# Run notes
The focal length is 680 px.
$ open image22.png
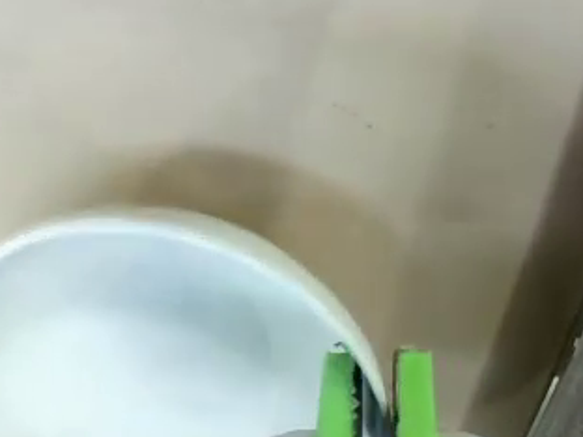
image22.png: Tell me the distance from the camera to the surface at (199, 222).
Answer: about 15.3 cm
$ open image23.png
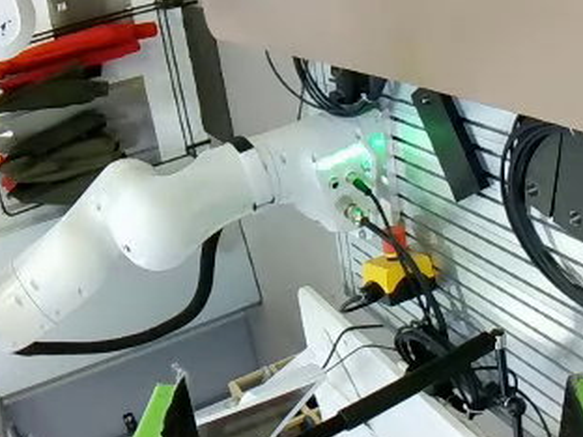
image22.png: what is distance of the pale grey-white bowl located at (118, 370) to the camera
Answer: about 17.5 cm
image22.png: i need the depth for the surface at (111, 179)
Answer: about 17.5 cm
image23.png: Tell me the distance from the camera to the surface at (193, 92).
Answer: about 482.8 cm
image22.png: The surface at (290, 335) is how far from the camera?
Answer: about 16.6 cm
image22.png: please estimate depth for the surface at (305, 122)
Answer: about 16.3 cm
